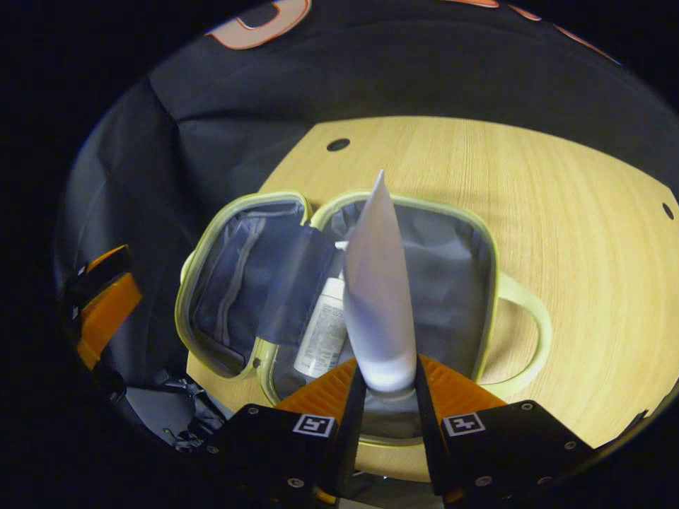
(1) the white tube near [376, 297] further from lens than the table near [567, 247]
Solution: No.
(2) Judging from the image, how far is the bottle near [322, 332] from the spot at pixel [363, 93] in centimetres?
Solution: 53 cm.
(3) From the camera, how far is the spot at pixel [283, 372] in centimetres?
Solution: 23 cm.
